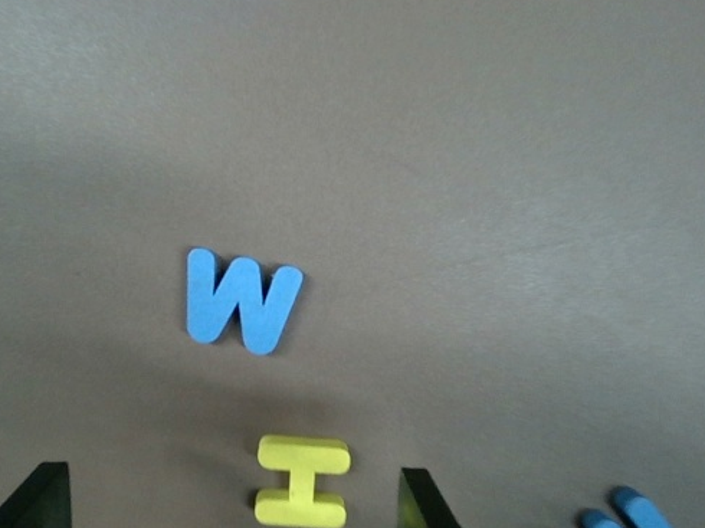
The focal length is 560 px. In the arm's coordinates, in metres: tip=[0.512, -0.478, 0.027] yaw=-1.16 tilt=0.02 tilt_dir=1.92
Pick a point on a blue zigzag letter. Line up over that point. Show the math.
Blue zigzag letter: at (210, 307)
Where the gripper would land: (244, 450)
Error right in the picture ≈ -0.010 m
Error up in the picture ≈ 0.053 m
Picture right, in the arm's axes = (cos(yaw), sin(yaw)) = (cos(-1.16), sin(-1.16)) = (0.399, -0.917)
Picture up, in the arm's axes = (-sin(yaw), cos(yaw)) = (0.917, 0.399)
Move = error right · picture right + error up · picture up = -0.010 · (0.399, -0.917) + 0.053 · (0.917, 0.399) = (0.045, 0.030) m
Target = tip + move = (0.512, -0.478) + (0.045, 0.030) = (0.557, -0.448) m
Length of the move = √(0.045² + 0.030²) = 0.054 m
Lined up before the move (within 0.02 m)? 0.054 ≥ 0.02, so no
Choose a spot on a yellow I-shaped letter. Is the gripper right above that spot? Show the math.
Yellow I-shaped letter: at (299, 507)
Where the gripper would land: (244, 450)
Error right in the picture ≈ 0.020 m
Error up in the picture ≈ -0.017 m
Picture right, in the arm's axes = (cos(yaw), sin(yaw)) = (cos(-1.16), sin(-1.16)) = (0.399, -0.917)
Picture up, in the arm's axes = (-sin(yaw), cos(yaw)) = (0.917, 0.399)
Move = error right · picture right + error up · picture up = 0.020 · (0.399, -0.917) + (-0.017) · (0.917, 0.399) = (-0.008, -0.025) m
Target = tip + move = (0.512, -0.478) + (-0.008, -0.025) = (0.504, -0.503) m
Length of the move = √((-0.008)² + (-0.025)²) = 0.026 m
Lined up (within 0.02 m)? 0.026 ≥ 0.02, so no
